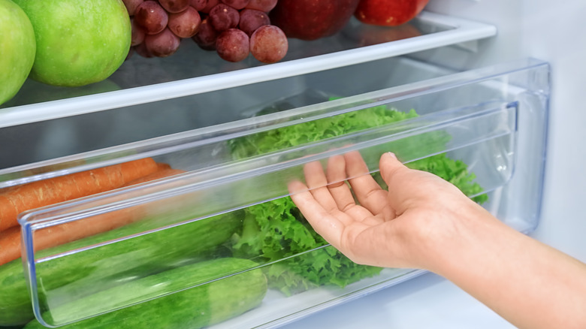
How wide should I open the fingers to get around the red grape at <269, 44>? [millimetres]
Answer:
23
